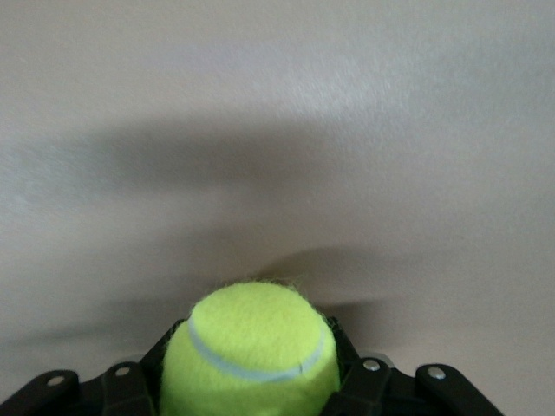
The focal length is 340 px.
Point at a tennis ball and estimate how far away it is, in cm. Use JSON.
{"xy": [251, 353], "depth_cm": 10.3}
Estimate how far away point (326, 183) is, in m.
0.142
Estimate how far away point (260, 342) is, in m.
0.106
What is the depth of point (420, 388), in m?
0.099
